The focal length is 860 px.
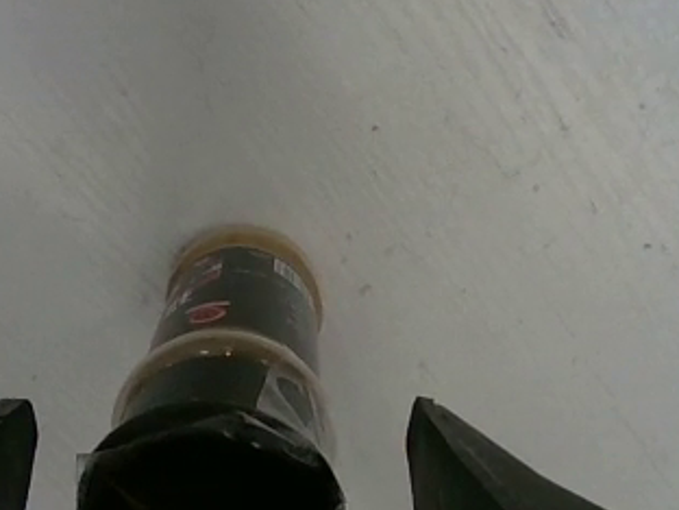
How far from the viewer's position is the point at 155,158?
0.211 meters

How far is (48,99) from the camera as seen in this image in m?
0.205

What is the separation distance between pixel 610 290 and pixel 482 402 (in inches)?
1.72

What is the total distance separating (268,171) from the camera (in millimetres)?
213

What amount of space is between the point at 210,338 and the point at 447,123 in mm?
95

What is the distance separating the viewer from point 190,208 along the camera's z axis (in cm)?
21.5

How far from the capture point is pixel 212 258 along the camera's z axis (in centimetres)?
19.9

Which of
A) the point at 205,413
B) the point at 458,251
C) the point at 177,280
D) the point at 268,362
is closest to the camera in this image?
the point at 205,413

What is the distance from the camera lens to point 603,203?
0.219 m

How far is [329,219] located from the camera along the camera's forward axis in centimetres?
21.7

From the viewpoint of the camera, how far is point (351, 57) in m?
0.206

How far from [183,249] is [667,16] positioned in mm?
126

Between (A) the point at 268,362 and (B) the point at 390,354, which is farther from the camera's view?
(B) the point at 390,354

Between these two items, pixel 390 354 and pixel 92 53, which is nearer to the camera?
pixel 92 53

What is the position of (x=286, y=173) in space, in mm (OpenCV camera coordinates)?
(-14, -20, 213)

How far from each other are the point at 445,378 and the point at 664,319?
0.190 ft

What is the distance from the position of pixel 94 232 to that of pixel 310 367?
0.085 metres

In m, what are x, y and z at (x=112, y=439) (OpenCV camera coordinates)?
(-0.033, 0.026, 0.119)

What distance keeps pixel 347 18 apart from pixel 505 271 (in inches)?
2.91

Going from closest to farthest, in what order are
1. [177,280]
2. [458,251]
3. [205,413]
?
[205,413] → [177,280] → [458,251]

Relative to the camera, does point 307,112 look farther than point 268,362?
Yes

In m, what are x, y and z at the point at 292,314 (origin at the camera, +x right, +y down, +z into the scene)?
(-0.010, 0.012, 0.175)

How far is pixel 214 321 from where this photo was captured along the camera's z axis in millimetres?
156
